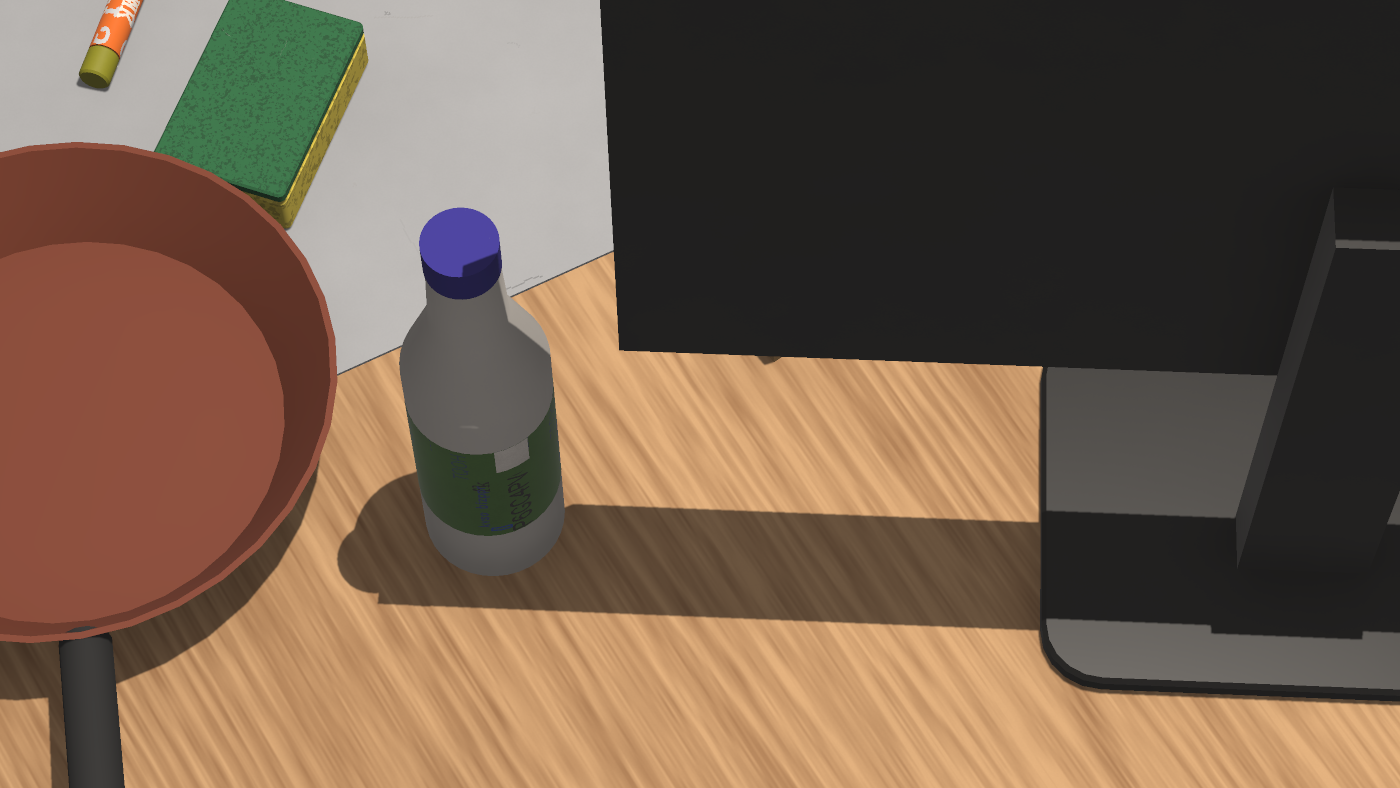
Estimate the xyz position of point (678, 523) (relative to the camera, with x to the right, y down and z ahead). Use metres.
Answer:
(-0.009, 0.056, 1.505)

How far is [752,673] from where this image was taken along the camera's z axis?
1.473 meters

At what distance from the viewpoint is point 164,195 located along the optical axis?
5.074ft

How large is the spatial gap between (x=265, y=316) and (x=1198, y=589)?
0.422 m

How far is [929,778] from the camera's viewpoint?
1450 millimetres

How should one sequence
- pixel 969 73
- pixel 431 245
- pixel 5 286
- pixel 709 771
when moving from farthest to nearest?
pixel 5 286, pixel 709 771, pixel 431 245, pixel 969 73

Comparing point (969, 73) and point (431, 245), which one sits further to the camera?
point (431, 245)

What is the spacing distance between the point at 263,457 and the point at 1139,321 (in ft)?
1.303

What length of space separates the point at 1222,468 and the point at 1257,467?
0.074 meters

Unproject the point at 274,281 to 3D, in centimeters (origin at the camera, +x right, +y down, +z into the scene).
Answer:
(-18.6, -4.9, 152.9)

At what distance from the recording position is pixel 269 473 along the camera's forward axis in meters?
1.511

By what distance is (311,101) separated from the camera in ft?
5.146

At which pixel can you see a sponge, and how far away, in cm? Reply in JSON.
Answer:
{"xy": [268, 99], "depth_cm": 156.9}

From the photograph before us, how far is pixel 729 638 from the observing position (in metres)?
1.480

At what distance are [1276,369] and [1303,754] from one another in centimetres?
17.7

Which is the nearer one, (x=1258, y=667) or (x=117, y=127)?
(x=1258, y=667)

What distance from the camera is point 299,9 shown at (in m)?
1.591

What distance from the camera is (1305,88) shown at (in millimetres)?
1202
